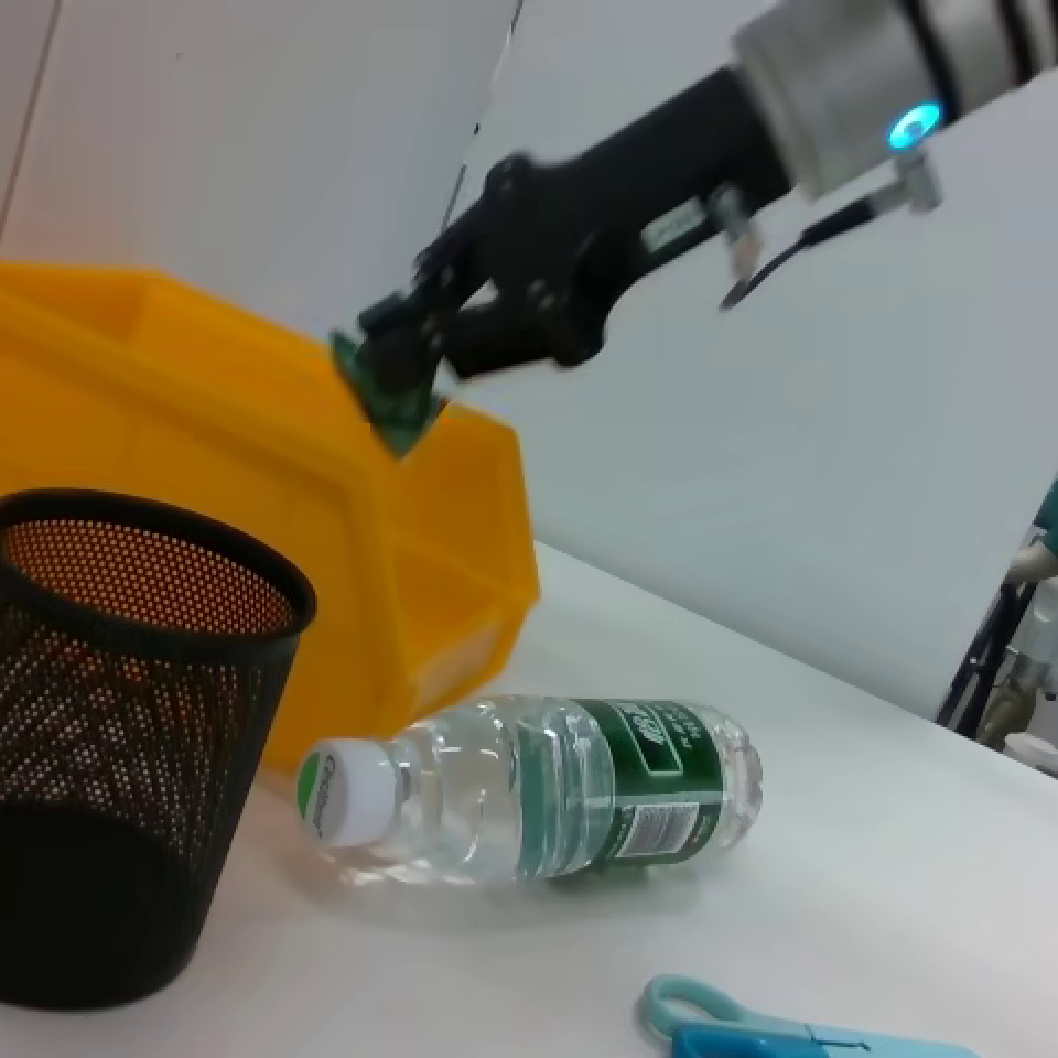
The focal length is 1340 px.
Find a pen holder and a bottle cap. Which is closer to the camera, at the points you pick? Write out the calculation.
Pen holder: at (122, 660), depth ≈ 29.7 cm
Bottle cap: at (347, 781), depth ≈ 37.6 cm
Comparison: 29.7 < 37.6
Closer: pen holder
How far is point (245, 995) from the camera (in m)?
0.355
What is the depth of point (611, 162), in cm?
42.0
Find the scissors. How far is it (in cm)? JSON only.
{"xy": [715, 1026], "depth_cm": 39.5}
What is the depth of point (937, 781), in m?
0.696
